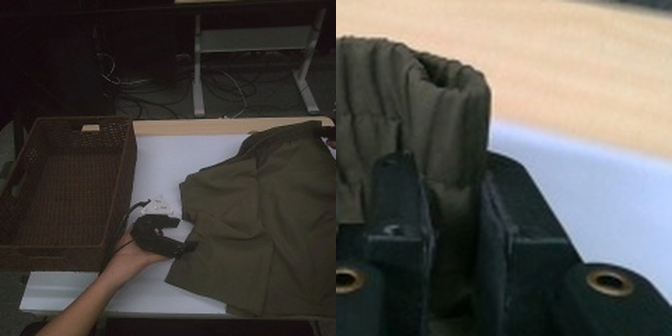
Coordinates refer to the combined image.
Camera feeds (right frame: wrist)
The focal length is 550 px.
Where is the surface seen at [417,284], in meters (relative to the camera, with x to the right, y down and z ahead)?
(-0.012, 0.016, 0.076)

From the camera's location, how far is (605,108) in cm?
24.6

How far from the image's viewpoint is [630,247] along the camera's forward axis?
192 mm

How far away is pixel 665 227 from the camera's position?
7.75 inches

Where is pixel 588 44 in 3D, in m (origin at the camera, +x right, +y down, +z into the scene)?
(0.037, -0.058, 0.265)

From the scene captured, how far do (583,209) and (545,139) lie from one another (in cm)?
3.1

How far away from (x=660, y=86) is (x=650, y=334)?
204 mm

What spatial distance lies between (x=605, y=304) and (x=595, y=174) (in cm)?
13.8

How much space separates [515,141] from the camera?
0.690ft

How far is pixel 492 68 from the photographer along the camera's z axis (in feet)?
0.83

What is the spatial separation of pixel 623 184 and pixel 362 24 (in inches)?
5.74

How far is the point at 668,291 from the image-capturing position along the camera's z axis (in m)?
0.19

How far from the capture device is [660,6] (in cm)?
123.3

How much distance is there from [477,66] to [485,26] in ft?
0.08

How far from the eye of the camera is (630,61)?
0.857 feet

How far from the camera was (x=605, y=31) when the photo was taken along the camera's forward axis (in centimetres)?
27.0

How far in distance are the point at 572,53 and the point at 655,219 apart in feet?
0.32

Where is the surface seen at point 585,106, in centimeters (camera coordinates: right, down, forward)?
(3.3, -2.6, 24.5)
